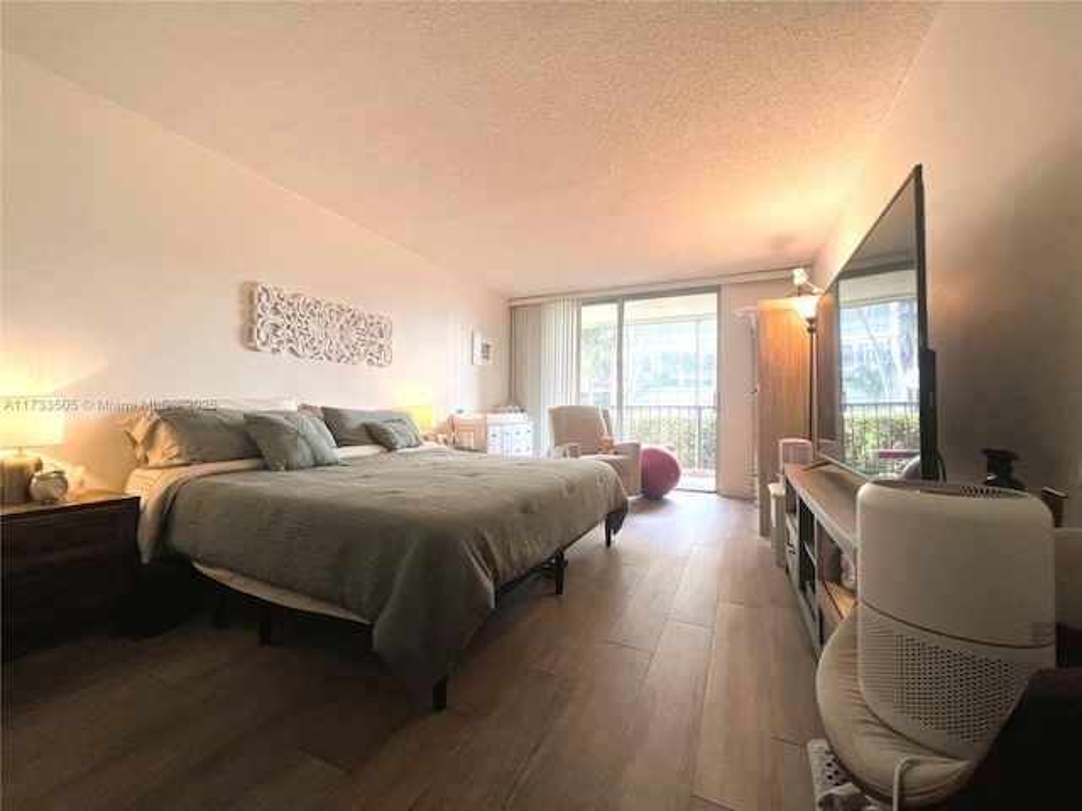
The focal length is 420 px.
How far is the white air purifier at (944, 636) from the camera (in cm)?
57.9
